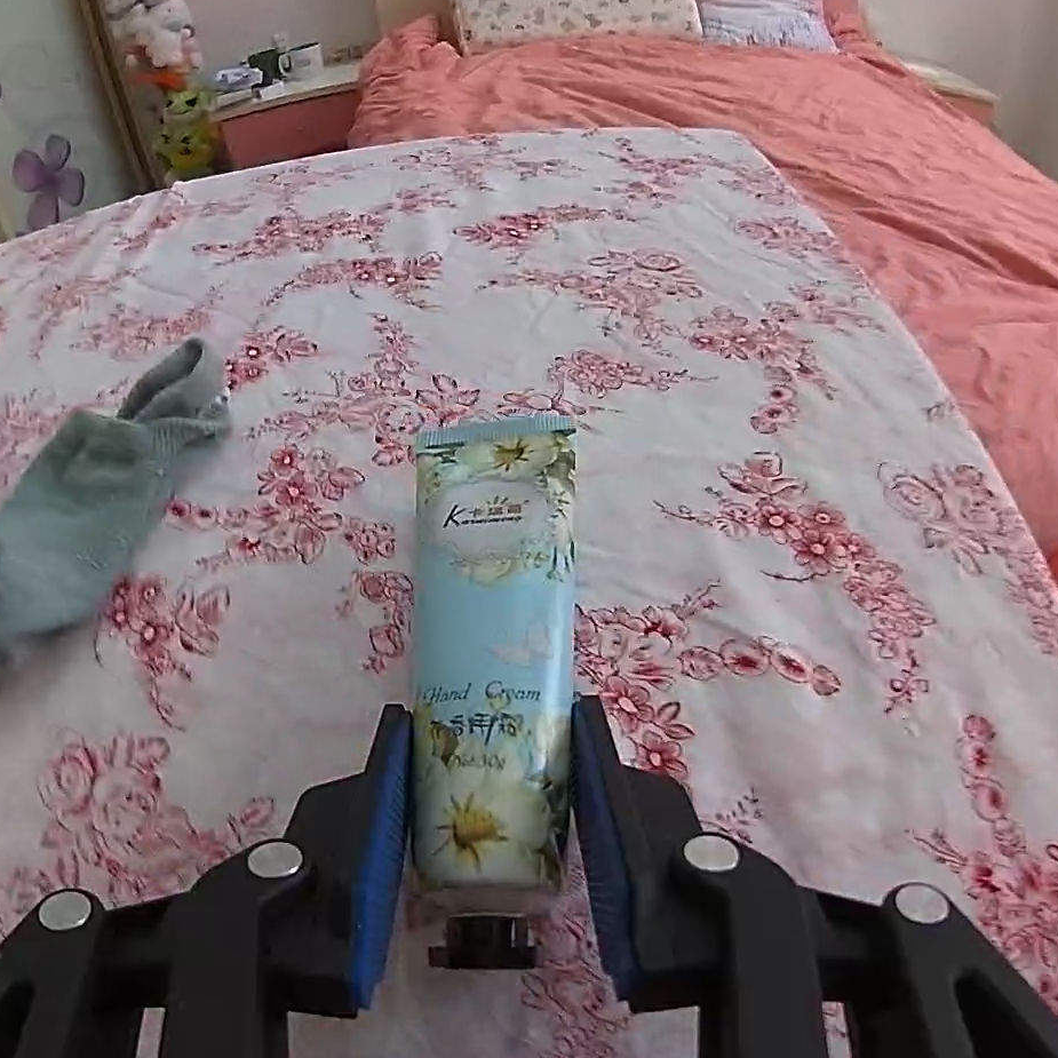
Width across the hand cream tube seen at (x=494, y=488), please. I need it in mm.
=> 25 millimeters
